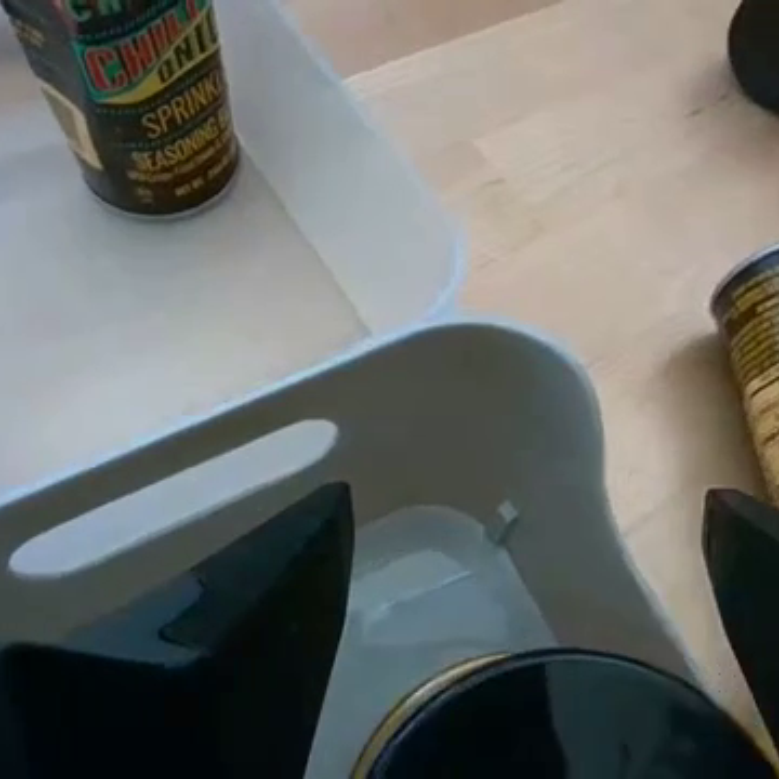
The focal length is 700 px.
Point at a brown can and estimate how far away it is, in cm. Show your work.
Pixel: (126, 65)
Endpoints: (54, 113), (225, 84)
Apparent span = √((225 - 54)² + (113 - 84)²) = 173 px
Real span ≈ 4.7 cm
Distance = focal length · real span / apparent span = 700 · 4.7 / 173 = 19.0 cm
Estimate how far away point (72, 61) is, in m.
0.17
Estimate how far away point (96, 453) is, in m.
0.19
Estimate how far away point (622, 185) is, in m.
0.25
